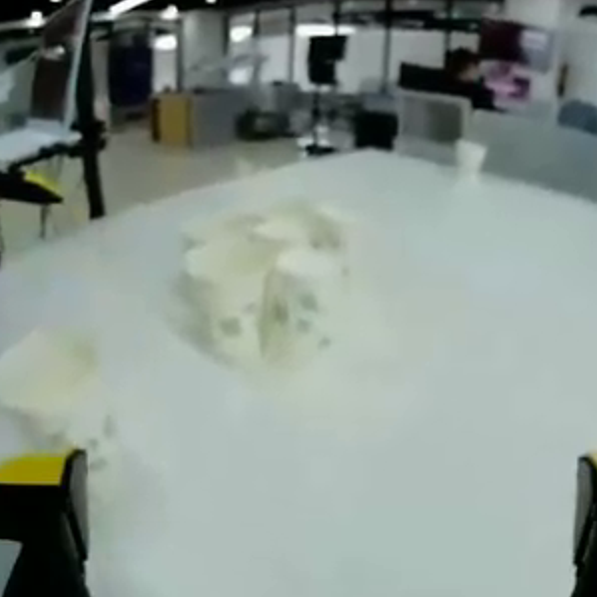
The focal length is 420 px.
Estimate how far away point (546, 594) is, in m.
0.155
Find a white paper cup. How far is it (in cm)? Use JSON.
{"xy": [308, 276], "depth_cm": 31.7}
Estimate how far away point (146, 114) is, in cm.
508.1
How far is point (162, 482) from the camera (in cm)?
22.7
